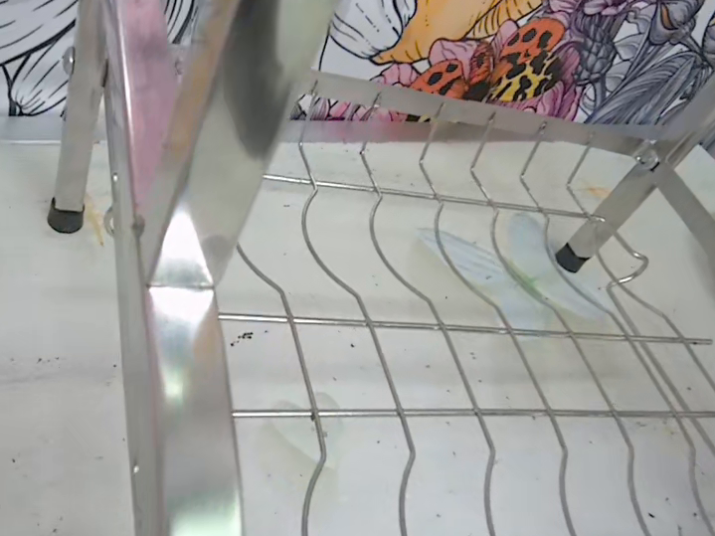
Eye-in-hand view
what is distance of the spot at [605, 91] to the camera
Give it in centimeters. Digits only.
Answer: 63.6
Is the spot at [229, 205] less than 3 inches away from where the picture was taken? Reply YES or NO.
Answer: NO.
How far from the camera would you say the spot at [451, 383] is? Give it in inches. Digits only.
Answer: 13.3
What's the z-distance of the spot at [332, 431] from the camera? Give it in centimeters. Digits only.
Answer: 28.6
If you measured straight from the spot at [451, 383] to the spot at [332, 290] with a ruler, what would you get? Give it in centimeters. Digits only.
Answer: 7.1
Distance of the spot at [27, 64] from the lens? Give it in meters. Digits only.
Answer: 0.322
